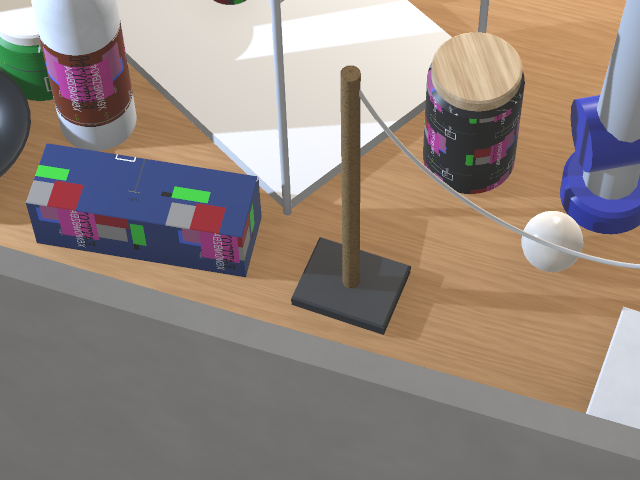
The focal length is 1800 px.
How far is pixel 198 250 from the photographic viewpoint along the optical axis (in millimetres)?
1662

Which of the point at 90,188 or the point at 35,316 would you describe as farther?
the point at 90,188

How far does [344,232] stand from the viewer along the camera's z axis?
1586mm

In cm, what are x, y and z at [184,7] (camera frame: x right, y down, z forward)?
(-13.9, -23.8, 184.5)

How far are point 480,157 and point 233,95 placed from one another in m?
0.266

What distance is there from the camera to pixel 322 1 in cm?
184.6

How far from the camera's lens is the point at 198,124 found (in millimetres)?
1774

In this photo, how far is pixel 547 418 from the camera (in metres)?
1.089

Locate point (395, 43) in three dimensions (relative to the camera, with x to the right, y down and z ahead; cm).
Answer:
(7.6, -19.8, 181.5)

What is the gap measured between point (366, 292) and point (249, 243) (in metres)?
0.118

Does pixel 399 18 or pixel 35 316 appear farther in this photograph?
pixel 399 18

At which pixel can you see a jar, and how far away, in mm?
(473, 112), 1624 mm

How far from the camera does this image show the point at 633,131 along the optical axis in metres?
1.588

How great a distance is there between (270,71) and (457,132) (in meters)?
0.241

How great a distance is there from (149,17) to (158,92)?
0.086 metres

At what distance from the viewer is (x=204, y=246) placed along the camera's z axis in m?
1.654

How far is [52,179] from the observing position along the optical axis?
5.464ft

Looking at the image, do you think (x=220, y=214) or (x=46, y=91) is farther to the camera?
(x=46, y=91)

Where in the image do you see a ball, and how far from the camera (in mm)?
(556, 233), 1641 mm
